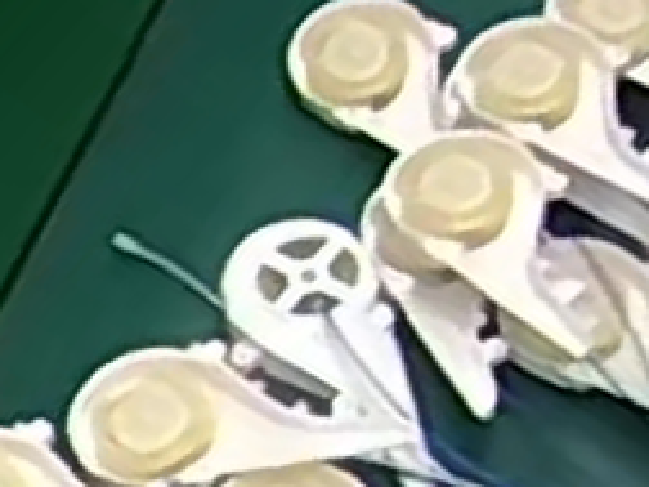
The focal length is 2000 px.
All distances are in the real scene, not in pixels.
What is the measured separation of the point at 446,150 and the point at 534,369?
2.70 inches

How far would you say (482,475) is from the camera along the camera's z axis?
52.4 centimetres

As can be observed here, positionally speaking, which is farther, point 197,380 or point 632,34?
point 632,34

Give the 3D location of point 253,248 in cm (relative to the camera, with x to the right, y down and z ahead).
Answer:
(-2.0, 0.1, 57.0)

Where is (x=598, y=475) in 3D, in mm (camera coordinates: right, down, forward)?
(72, 61, 521)

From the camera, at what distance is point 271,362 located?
55.3 cm

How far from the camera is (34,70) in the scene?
0.666 m

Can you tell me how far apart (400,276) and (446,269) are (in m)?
0.023

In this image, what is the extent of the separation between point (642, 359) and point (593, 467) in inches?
1.35

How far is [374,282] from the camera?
56.2 cm

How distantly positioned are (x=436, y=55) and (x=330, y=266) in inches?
3.59

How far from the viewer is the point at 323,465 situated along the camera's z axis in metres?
0.530

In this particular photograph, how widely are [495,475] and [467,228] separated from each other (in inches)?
2.91

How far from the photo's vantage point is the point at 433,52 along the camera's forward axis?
2.040 ft

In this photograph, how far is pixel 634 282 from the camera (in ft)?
1.844

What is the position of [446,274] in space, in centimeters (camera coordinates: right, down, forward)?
(3.4, 0.9, 55.3)

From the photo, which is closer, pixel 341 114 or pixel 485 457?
pixel 485 457

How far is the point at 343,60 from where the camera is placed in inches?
24.07

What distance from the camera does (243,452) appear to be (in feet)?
1.745

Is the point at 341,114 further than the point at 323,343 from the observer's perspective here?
Yes

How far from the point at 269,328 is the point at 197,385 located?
0.026 m
